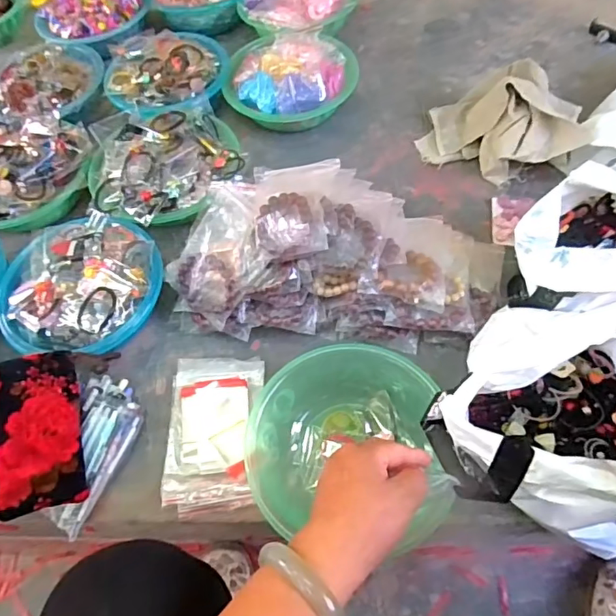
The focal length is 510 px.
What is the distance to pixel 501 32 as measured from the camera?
1027 millimetres

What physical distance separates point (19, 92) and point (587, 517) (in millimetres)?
1079

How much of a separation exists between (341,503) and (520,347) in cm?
33.3

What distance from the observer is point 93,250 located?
714mm

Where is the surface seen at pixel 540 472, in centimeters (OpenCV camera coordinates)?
(20.7, 14.6, 45.7)

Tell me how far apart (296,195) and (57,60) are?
2.148 feet

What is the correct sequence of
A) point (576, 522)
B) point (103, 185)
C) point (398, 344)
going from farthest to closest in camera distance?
point (103, 185), point (398, 344), point (576, 522)

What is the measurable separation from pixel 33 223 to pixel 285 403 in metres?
0.508

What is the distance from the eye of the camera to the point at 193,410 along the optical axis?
2.170 ft

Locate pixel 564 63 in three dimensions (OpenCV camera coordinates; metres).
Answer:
(0.494, -0.470, 0.974)

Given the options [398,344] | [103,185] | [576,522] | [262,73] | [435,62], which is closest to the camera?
[576,522]

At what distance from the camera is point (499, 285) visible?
0.720m

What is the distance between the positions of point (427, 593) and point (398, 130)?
29.11 inches

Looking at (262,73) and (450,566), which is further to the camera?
(262,73)

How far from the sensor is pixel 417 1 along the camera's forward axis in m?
1.090

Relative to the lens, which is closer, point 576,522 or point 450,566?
point 576,522

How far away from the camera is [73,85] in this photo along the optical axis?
94.2 centimetres

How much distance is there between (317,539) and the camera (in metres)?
0.319

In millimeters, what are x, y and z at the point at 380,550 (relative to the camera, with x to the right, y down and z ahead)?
(45, 149, 318)

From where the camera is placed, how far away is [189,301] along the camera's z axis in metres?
0.704

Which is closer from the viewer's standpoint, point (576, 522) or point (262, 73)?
point (576, 522)

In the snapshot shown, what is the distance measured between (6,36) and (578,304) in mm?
1275

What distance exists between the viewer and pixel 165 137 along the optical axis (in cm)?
79.9
